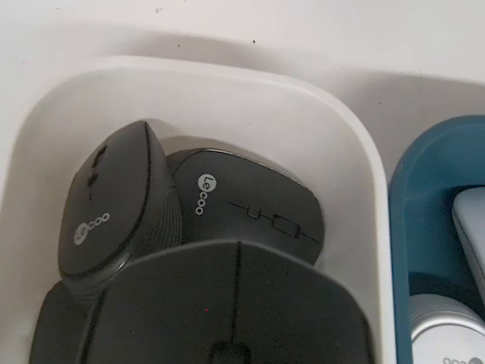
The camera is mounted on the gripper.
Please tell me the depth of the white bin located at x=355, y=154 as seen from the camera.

19.3cm or so.

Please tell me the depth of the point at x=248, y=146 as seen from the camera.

22.6cm or so.

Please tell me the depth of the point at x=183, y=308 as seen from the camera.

7.1cm or so.

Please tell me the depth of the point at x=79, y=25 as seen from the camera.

26.4cm or so.

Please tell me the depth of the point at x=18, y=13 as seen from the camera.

26.0cm or so.

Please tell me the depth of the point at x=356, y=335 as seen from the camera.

7.4cm or so.

